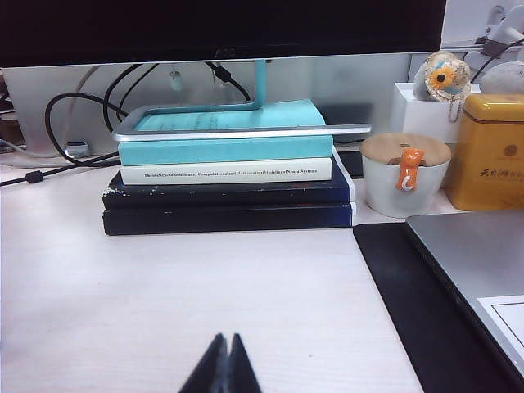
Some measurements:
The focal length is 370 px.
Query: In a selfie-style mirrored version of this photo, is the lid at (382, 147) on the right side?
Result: no
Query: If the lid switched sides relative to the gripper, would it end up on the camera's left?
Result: yes
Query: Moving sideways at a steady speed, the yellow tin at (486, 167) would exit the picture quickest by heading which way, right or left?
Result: right
